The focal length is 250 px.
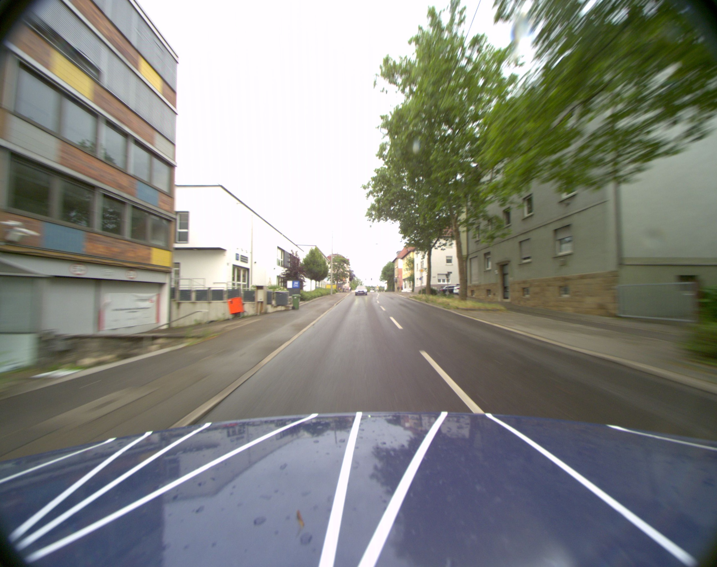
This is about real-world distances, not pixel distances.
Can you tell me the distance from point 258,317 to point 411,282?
4389 centimetres

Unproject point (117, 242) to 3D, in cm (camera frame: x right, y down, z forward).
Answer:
(-1151, -210, 1197)

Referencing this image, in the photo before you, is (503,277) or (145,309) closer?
(145,309)

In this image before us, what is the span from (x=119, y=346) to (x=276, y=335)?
4.53 meters

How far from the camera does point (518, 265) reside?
60.7 feet

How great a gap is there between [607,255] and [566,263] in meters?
2.42

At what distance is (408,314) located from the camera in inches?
532

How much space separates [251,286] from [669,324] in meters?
29.0

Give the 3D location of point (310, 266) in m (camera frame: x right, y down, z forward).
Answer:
(-7.76, -3.10, 39.34)

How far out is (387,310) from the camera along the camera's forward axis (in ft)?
51.3

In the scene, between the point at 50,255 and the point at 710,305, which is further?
the point at 50,255

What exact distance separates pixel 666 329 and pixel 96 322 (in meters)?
23.4

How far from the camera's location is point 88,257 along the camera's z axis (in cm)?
1067

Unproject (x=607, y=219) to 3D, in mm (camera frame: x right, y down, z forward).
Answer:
(11567, -3119, 11741)

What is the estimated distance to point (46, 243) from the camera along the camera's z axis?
9283 millimetres

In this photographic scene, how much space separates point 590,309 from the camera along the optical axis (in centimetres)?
1265

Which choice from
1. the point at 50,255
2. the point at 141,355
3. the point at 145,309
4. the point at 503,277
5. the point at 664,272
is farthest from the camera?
the point at 503,277

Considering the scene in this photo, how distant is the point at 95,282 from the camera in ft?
39.4

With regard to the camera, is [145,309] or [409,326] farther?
[145,309]

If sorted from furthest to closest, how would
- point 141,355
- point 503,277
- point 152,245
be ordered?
point 503,277
point 152,245
point 141,355

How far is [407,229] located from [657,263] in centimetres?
1546

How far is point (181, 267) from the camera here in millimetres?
21725

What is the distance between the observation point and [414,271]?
57013mm
